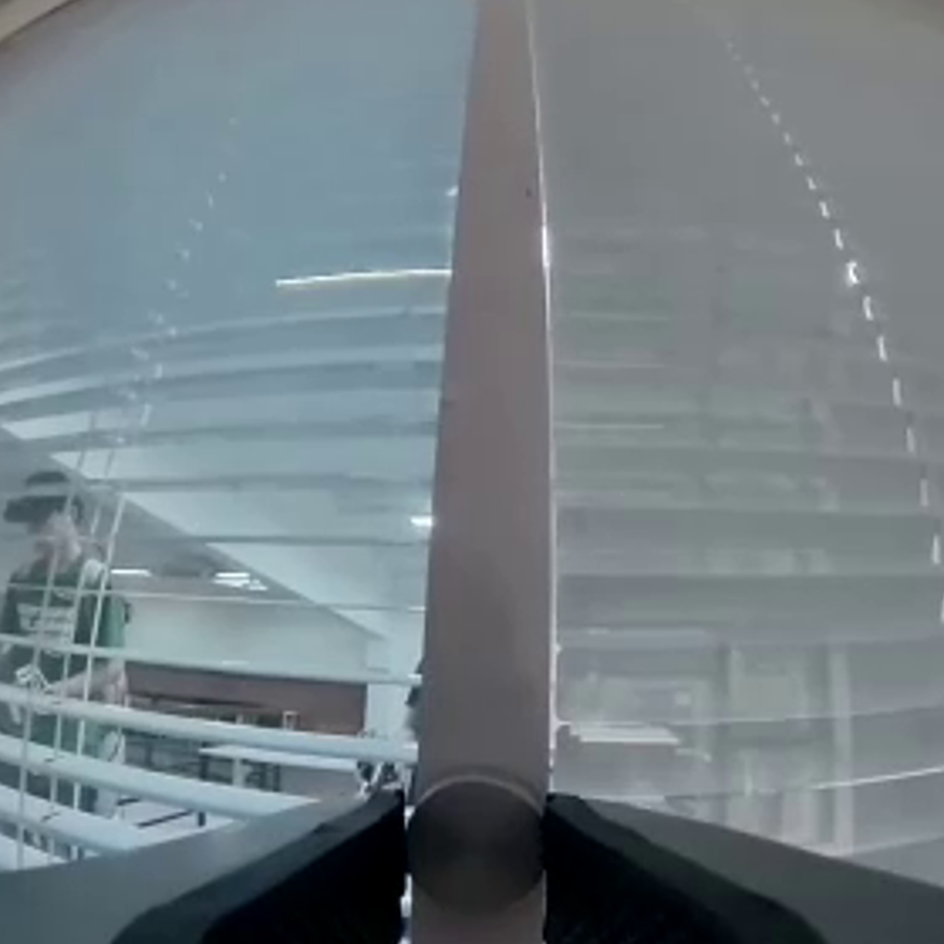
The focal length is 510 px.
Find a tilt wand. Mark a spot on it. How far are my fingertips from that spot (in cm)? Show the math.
Where the fingertips would meet: pixel (434, 780), depth: about 10.7 cm
Tilt wand: pixel (487, 527), depth: about 12.2 cm
Ahead = object depth - fingertip depth = 12.2 - 10.7 = 1.5 cm
Right of the fingertips: about 1.2 cm
Down from the fingertips: about -5.6 cm
Total distance = sqrt(ahead^2 + right^2 + down^2) = sqrt(1.5^2 + 1.2^2 + (-5.6)^2) = 5.9 cm
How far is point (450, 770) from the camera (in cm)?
10.9
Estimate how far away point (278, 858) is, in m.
0.074
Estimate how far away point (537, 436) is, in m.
0.128
